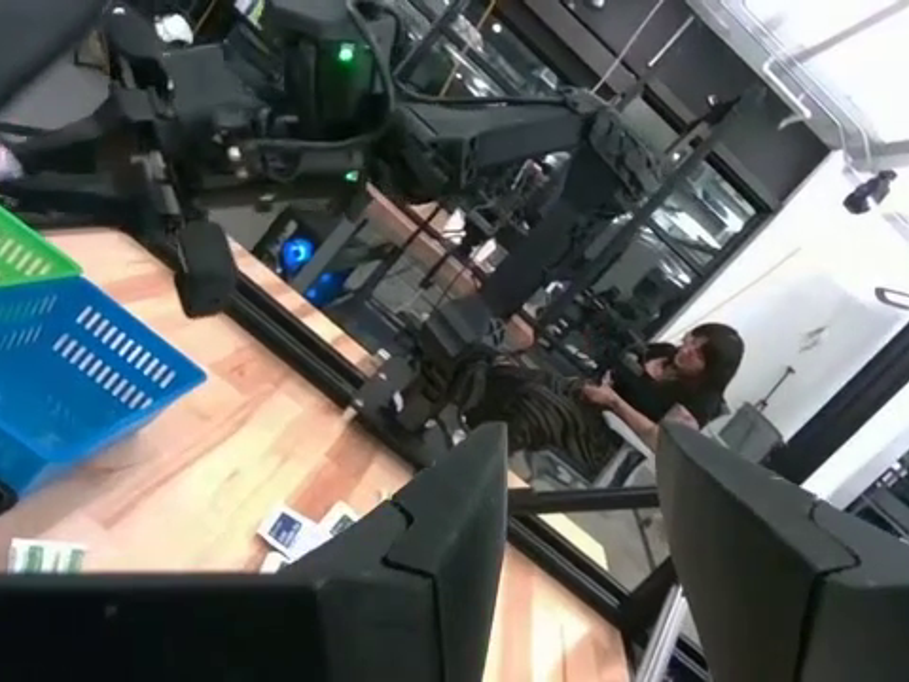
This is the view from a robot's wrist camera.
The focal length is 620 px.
You're trying to reach the blue bin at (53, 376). Move left or right?
Answer:
left
Robot, how far forward along the tool axis is the blue bin from your fingertips in centimeters? Leave out the unit.
Answer:
28.2
